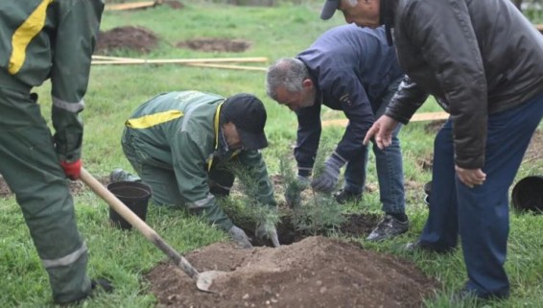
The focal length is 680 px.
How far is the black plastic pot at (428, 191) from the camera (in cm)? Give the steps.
Endpoints: (428, 181), (427, 205)
Actual size: about 20.1 cm
Apparent size = sqrt((428 - 427)^2 + (205 - 181)^2) = 24 px
Depth = focal length * actual size / apparent size = 680 * 20.1 / 24 = 569.5 cm
